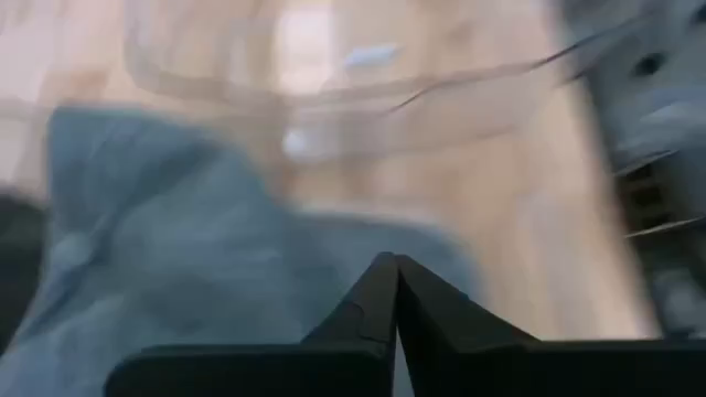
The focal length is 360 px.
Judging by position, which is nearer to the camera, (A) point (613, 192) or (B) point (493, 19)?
(A) point (613, 192)

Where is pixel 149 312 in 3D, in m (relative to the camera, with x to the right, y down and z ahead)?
(-0.123, 0.066, 0.212)

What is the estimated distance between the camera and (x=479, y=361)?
4.6 centimetres

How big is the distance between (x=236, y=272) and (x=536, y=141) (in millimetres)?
235

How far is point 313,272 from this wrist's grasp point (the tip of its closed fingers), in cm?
12.0

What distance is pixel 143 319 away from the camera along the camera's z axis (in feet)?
0.691

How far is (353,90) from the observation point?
0.933 feet

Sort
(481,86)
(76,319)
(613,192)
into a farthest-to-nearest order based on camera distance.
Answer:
(481,86) > (613,192) > (76,319)

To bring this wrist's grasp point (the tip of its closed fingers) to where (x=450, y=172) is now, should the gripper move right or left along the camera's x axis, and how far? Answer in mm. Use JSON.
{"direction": "right", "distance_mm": 59}

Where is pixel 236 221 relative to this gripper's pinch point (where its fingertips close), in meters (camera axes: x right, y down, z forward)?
(-0.087, -0.007, 0.119)

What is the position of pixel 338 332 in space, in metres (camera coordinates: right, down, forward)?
(-0.003, 0.022, 0.061)

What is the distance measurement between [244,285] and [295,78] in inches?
6.59

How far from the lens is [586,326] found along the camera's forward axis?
0.741 feet

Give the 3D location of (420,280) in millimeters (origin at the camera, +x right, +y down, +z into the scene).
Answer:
(15, 18, 83)

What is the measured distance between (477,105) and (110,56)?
0.302 metres

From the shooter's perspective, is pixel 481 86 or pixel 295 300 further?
pixel 481 86

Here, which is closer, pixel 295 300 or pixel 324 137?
pixel 295 300

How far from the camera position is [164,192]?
233mm

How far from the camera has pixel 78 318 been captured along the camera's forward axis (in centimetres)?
20.8

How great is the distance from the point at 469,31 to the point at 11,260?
374 millimetres

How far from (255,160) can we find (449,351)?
0.230 metres

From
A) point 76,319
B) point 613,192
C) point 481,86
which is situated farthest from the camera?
point 481,86

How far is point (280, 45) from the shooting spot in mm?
299

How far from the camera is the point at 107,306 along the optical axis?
21.2 cm

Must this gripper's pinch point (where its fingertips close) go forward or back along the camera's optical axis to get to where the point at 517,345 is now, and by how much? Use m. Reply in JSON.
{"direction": "back", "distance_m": 0.073}

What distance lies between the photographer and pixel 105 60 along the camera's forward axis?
0.292 m

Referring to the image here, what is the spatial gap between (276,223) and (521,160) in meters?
0.183
